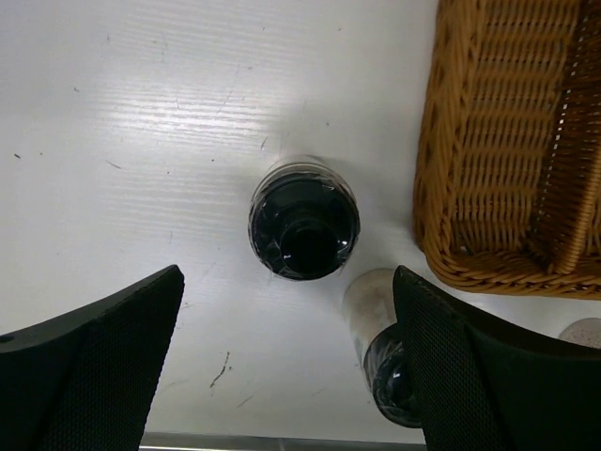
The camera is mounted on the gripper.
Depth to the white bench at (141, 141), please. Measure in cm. 27.4 centimetres
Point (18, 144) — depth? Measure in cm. 27.1 centimetres
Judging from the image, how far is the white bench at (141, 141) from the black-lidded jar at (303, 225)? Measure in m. 0.176 metres
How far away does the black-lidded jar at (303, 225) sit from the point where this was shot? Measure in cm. 16.2 centimetres
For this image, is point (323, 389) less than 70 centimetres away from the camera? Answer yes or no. yes
